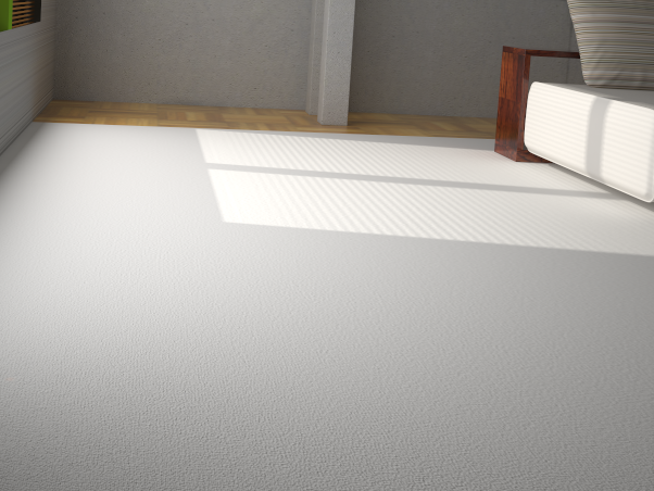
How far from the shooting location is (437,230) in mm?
4075

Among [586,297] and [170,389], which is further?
[586,297]

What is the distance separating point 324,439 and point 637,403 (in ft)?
2.68

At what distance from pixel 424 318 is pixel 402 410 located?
68 centimetres

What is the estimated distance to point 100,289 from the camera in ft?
9.95

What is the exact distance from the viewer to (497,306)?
310cm

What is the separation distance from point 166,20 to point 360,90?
1742 mm

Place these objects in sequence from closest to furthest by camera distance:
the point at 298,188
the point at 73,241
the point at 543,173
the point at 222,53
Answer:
1. the point at 73,241
2. the point at 298,188
3. the point at 543,173
4. the point at 222,53

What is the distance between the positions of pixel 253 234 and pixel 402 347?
1271 mm

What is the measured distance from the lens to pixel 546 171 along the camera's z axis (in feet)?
18.9

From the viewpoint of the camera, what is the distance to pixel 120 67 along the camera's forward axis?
25.6 ft

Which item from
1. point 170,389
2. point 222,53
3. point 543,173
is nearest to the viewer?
point 170,389

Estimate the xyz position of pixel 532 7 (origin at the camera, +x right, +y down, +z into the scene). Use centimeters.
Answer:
(182, -210, 826)

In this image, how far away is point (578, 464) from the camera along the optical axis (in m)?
2.09

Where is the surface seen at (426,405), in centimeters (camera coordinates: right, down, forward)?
(23, 37, 233)

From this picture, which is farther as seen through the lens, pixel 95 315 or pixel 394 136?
pixel 394 136

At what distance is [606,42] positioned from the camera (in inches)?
225

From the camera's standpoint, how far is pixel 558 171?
5.80m

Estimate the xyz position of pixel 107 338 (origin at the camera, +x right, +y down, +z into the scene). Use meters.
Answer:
(-0.58, 0.24, 2.63)

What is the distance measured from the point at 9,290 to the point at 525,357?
5.04 feet

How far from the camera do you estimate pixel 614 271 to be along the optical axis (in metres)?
3.61

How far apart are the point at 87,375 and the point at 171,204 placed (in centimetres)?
192

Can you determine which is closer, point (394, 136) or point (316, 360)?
point (316, 360)
